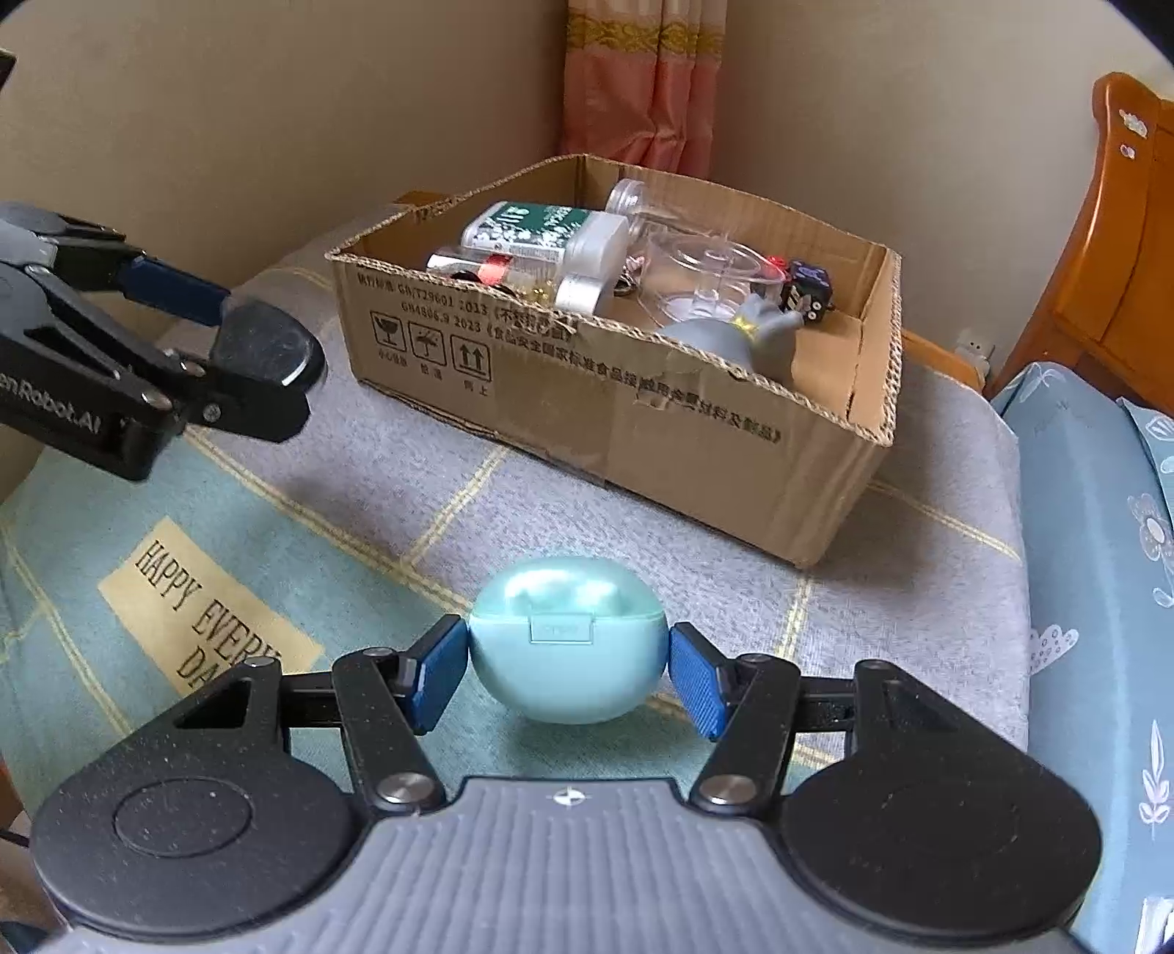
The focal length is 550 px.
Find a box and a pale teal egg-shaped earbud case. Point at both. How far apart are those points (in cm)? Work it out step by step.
Box: pixel (660, 425), depth ≈ 19.7 cm
Pale teal egg-shaped earbud case: pixel (565, 646), depth ≈ 12.8 cm
Difference in the image plane ≈ 7.1 cm
Depth difference = 19.7 - 12.8 = 6.9 cm
Total distance = √(difference in the image plane² + depth difference²) = √(7.1² + 6.9²) = 9.9 cm
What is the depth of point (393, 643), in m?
0.187
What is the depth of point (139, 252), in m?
0.149
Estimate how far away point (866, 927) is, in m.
0.033
